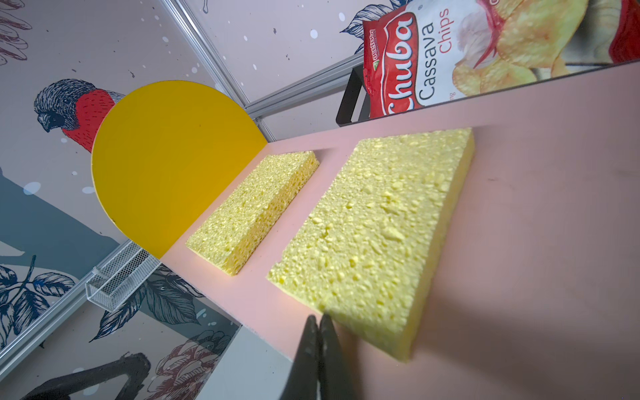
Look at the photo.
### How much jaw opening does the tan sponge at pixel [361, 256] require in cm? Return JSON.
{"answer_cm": 7.1}

